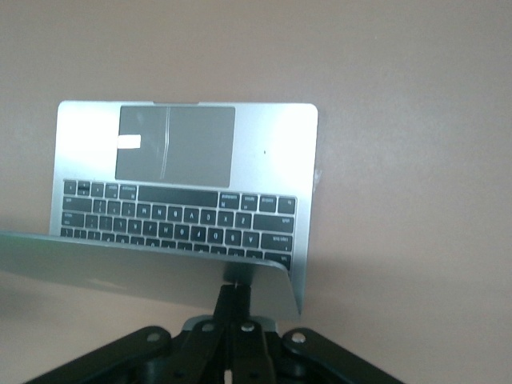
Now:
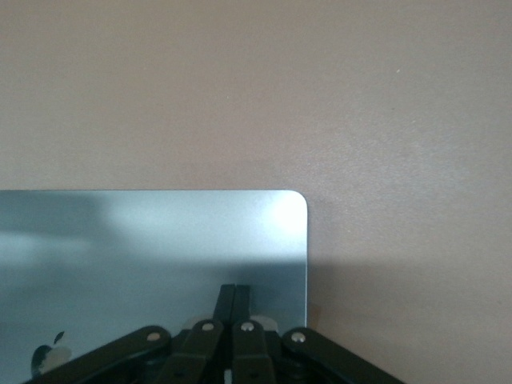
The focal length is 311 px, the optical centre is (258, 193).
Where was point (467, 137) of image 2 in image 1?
[409, 78]
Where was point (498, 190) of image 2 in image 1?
[421, 108]
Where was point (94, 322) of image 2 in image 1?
[190, 177]
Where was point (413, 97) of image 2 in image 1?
[382, 53]
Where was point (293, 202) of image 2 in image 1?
[309, 110]
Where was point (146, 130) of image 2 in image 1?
[220, 67]
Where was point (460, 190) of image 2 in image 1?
[402, 107]
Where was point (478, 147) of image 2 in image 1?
[414, 84]
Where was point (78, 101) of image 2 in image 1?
[174, 46]
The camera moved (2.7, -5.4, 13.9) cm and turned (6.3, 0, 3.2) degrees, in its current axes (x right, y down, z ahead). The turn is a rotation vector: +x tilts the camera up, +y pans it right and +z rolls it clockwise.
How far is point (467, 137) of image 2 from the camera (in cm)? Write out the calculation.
Same point in image 1: (409, 78)
Lens distortion: small
Without the rotation = (409, 78) rotated by (-6.3, 0, -3.2) degrees = (398, 108)
Shift in x = 398 − 467 = -69 px
Pixels from centre = 398 − 258 = 140 px
Depth = (focal length × move right − pixels from centre × move ahead) ÷ shift = (311 × 2.7 − 140 × 13.9) ÷ (-69) = (839.7 − 1946) ÷ (-69) = -1106.3 ÷ (-69) = 16.0 cm
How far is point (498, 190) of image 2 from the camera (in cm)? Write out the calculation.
Same point in image 1: (421, 108)
Lens distortion: small
Without the rotation = (421, 108) rotated by (-6.3, 0, -3.2) degrees = (413, 135)
Shift in x = 413 − 498 = -85 px
Pixels from centre = 413 − 258 = 155 px
Depth = (focal length × move right − pixels from centre × move ahead) ÷ shift = (311 × 2.7 − 155 × 13.9) ÷ (-85) = (839.7 − 2154.5) ÷ (-85) = -1314.8 ÷ (-85) = 15.5 cm
